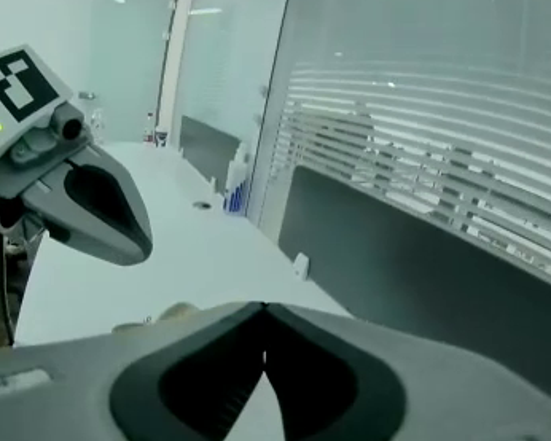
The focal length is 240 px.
From the lens, the spot at [468, 64] is about 10.3 inches away.
The distance between the lens and the spot at [258, 139] is 28.8 inches.
From where the picture was taken, the spot at [160, 223] is about 25.2 inches away.
Weighing the spot at [298, 101] against the spot at [392, 64] for camera distance, the nearer is the spot at [392, 64].
From the viewpoint of this photo, the spot at [346, 330] is 3.3 inches away.
The depth of the spot at [118, 67] is 73.7 inches.
In the real scene, the spot at [160, 223] and the spot at [392, 64] are separated by 26.9 inches, point to point.
The distance of the spot at [298, 101] from the spot at [118, 67] is about 96.9 inches.
